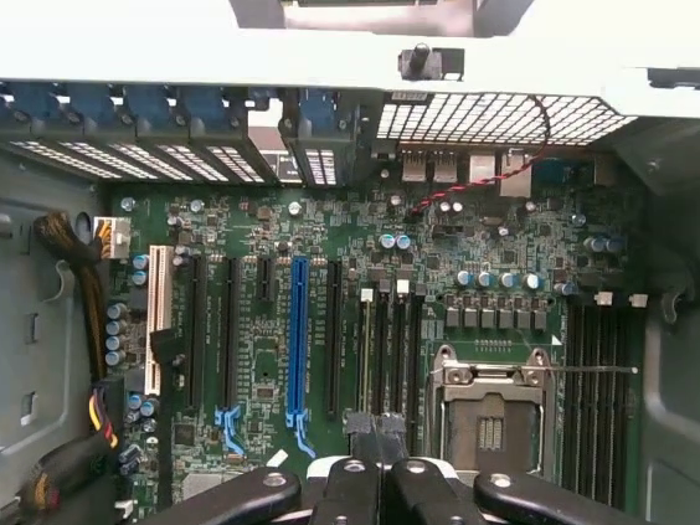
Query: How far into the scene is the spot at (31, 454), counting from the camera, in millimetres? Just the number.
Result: 234
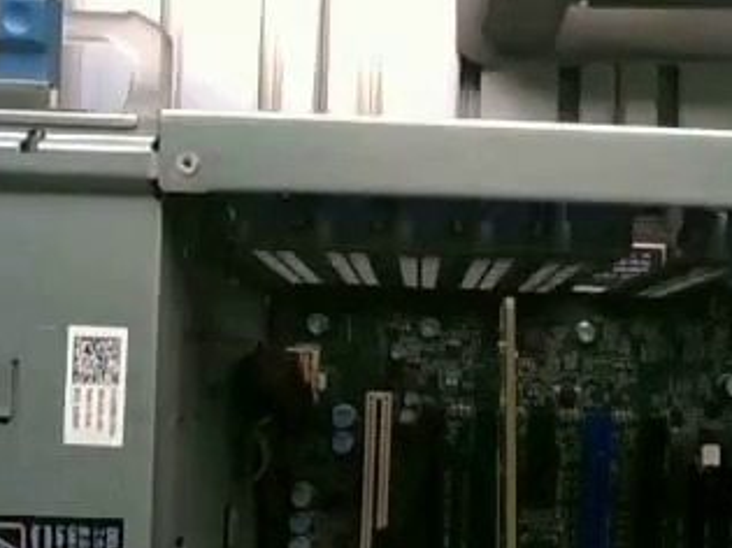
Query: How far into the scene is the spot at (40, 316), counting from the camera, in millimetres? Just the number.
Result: 203
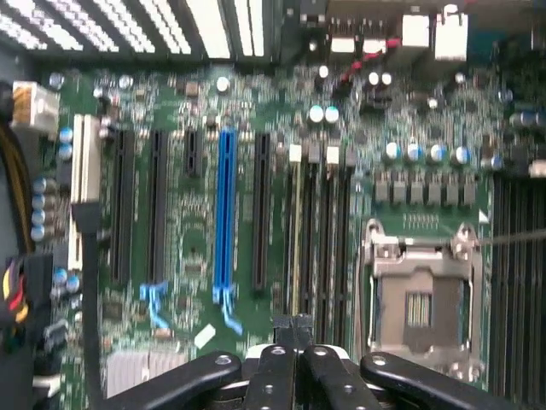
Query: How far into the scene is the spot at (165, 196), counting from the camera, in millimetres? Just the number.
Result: 197
